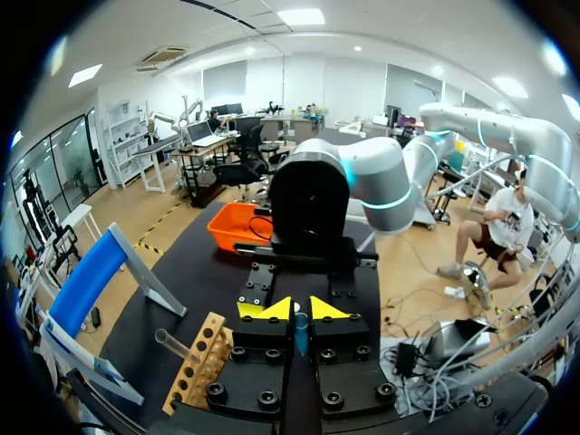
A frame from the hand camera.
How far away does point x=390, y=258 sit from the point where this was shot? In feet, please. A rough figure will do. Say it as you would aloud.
five feet
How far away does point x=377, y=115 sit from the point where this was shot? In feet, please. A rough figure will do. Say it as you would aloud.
thirteen feet
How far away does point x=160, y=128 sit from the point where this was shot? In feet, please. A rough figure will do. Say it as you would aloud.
eleven feet
